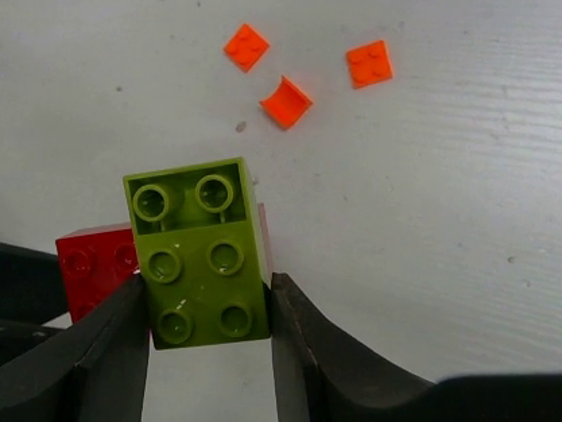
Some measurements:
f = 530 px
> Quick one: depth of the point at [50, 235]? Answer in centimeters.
Approximately 27.4 centimeters.
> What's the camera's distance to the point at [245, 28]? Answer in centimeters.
Approximately 24.1 centimeters.
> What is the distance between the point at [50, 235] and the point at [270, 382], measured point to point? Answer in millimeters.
Approximately 139 millimeters.
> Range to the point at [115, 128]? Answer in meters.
Approximately 0.263 meters.
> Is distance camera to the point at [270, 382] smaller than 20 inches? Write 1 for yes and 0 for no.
1
